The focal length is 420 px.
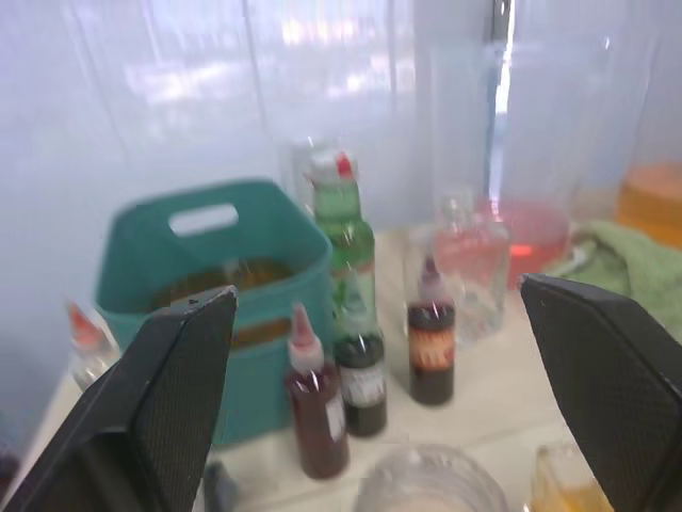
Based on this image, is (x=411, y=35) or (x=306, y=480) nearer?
(x=306, y=480)

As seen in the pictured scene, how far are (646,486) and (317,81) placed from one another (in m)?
0.694

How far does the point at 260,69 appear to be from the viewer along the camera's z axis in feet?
2.132

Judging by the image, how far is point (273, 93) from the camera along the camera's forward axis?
0.665 metres

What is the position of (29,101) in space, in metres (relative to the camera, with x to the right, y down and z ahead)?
(-0.445, -0.218, 0.588)

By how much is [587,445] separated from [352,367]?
0.240 meters

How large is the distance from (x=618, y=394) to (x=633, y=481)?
1.3 centimetres

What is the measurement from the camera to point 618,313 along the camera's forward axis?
71 millimetres

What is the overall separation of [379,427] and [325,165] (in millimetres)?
219

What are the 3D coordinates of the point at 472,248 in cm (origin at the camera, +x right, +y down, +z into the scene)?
(12.0, -0.7, 39.0)

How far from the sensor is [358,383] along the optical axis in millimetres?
312

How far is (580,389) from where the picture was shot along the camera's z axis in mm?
78

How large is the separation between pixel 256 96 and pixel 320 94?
103mm

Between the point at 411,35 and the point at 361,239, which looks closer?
the point at 361,239

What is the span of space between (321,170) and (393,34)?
43.8 centimetres

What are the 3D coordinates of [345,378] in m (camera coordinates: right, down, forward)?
(0.002, 0.090, 0.311)

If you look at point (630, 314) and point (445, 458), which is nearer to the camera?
point (630, 314)

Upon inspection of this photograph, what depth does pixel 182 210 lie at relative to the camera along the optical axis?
47.5 cm

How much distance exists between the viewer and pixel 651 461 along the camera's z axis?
0.200 feet

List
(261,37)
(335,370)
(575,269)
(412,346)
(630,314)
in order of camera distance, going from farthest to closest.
(261,37) > (575,269) > (412,346) > (335,370) > (630,314)

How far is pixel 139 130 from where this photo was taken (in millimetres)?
635

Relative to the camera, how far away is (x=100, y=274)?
12.78 inches

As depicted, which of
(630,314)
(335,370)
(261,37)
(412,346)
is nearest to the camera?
(630,314)
